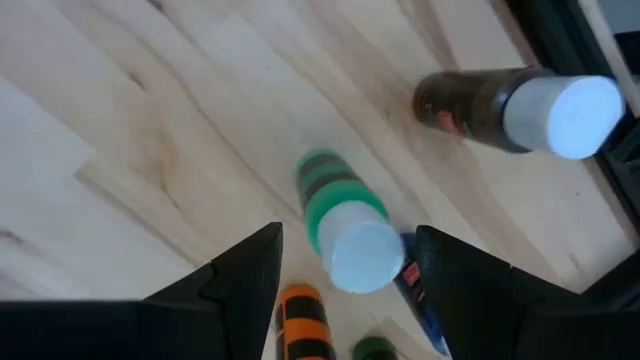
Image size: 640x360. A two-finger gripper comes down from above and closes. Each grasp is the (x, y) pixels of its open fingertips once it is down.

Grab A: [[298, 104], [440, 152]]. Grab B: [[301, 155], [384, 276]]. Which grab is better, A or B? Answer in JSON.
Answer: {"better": "B", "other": "misses"}

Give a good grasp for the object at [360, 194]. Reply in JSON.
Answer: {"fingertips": [[284, 248], [398, 190]]}

